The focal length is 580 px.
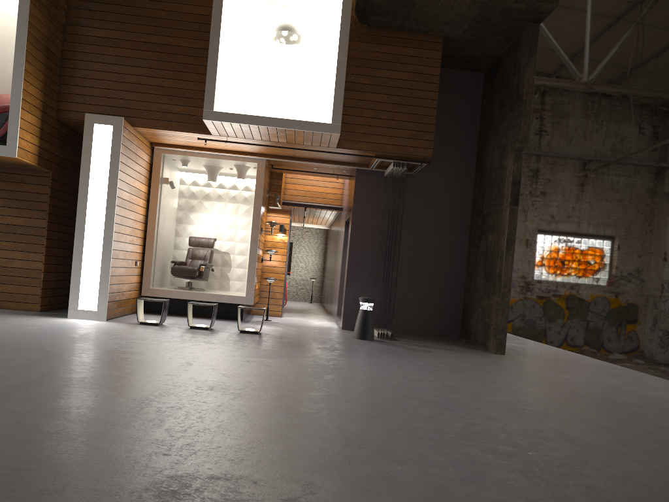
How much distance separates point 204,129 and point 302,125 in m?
1.82

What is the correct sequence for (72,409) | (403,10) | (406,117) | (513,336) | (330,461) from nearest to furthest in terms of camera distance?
(330,461), (72,409), (403,10), (406,117), (513,336)

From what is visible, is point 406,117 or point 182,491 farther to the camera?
point 406,117

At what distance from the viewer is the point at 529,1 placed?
8.13 m

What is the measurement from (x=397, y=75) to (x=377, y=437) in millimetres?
7273

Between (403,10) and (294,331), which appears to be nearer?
(403,10)

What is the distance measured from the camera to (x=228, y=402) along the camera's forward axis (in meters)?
4.23

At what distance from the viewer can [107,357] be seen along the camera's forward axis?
5673mm

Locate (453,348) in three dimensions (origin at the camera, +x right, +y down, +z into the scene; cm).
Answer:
(192, 110, 937)

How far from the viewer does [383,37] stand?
30.9ft

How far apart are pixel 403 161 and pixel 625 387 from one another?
491 cm

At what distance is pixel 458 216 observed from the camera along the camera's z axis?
11.0m

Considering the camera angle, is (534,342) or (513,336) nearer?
(534,342)

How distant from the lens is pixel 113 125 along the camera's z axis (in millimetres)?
8704

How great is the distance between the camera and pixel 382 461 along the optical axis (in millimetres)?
3196

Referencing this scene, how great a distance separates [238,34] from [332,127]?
10.0 feet

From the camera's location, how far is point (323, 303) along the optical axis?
19011mm

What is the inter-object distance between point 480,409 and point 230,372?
2.30m

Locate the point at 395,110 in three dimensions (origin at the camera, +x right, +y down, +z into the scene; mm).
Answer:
(998, -2774, 9457)

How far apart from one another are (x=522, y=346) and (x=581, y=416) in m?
6.07

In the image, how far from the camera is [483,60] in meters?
10.4

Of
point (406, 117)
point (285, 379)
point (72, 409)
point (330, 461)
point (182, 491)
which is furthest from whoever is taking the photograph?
point (406, 117)

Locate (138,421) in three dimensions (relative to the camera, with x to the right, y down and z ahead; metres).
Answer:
(-1.20, 0.87, 3.54)
